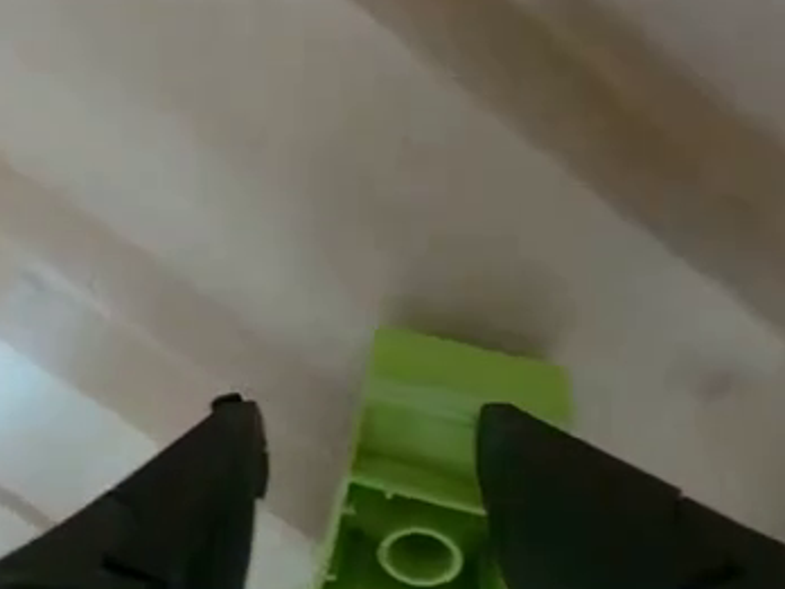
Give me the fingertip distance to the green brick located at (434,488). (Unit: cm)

1.4 centimetres

